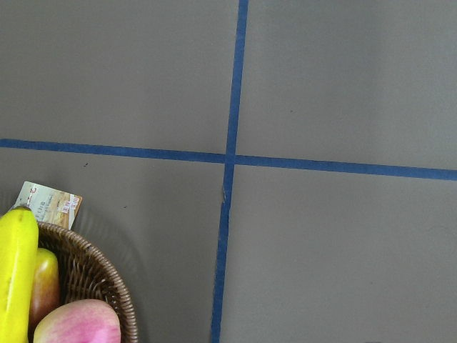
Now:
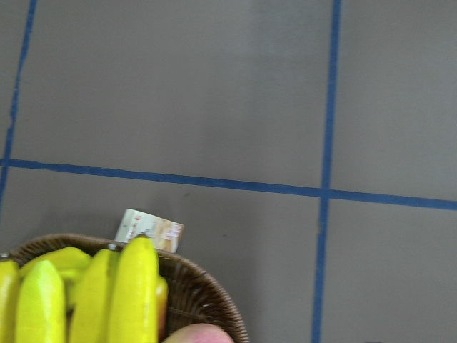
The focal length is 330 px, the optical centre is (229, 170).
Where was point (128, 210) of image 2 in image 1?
[25, 183]
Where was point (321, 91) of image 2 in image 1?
[227, 47]
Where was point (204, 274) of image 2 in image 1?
[90, 247]
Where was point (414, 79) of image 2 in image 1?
[327, 32]
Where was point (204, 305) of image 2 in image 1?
[102, 280]
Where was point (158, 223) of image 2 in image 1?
[55, 195]
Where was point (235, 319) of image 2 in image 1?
[123, 294]
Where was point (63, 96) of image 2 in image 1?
out of view
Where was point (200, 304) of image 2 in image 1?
[96, 279]
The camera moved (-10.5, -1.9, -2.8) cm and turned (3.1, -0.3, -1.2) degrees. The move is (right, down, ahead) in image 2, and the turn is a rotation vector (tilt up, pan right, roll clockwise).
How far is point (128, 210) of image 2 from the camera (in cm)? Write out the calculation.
Same point in image 1: (25, 183)
Lens distortion: small
Without the rotation = (25, 183) rotated by (-3.1, 0.3, 1.2) degrees = (26, 197)
Parallax in x = 26 − 128 = -102 px
Pixels from centre = 26 − 229 = -203 px
Depth = (focal length × move right − pixels from centre × move ahead) ÷ parallax = (330 × (-10.5) − (-203) × (-2.8)) ÷ (-102) = (-3465 − 568.4) ÷ (-102) = -4033.4 ÷ (-102) = 39.5 cm
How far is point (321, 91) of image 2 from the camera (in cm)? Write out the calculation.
Same point in image 1: (227, 47)
Lens distortion: small
Without the rotation = (227, 47) rotated by (-3.1, 0.3, 1.2) degrees = (231, 67)
Parallax in x = 231 − 321 = -90 px
Pixels from centre = 231 − 229 = 2 px
Depth = (focal length × move right − pixels from centre × move ahead) ÷ parallax = (330 × (-10.5) − 2 × (-2.8)) ÷ (-90) = (-3465 − (-5.6)) ÷ (-90) = -3459.4 ÷ (-90) = 38.4 cm
